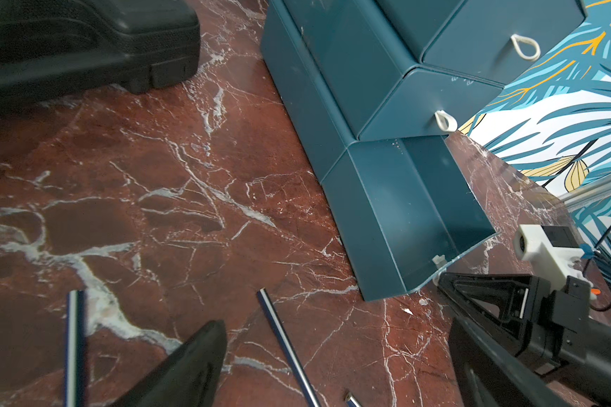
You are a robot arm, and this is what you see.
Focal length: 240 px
The side-to-side move that centers the gripper on the black case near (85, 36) is 18.7 centimetres to the left.
From the lens, the black case is about 17.6 centimetres away.
